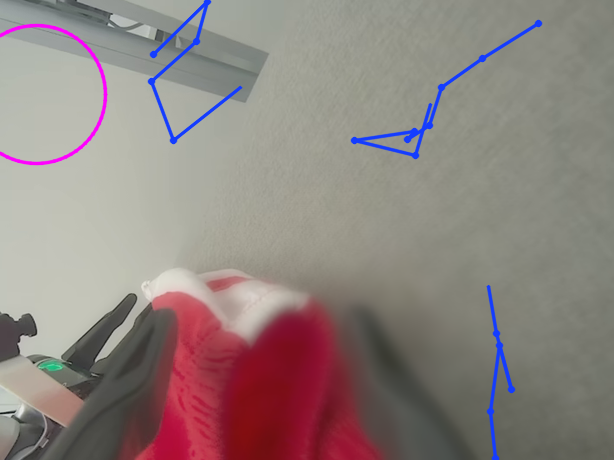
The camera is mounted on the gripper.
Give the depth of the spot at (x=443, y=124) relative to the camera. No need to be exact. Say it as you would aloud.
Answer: thirteen centimetres
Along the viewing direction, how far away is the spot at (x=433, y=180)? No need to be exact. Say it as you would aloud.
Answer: thirteen centimetres
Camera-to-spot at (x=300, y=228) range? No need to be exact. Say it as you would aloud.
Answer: nineteen centimetres
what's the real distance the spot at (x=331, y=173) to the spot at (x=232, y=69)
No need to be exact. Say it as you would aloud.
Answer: forty centimetres
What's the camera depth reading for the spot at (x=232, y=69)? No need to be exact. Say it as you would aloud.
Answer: fifty-three centimetres
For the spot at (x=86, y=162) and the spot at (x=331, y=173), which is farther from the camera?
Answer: the spot at (x=86, y=162)
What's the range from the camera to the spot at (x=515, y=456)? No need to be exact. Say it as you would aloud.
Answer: nine centimetres
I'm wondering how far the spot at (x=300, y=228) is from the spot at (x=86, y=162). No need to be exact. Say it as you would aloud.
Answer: forty-nine centimetres
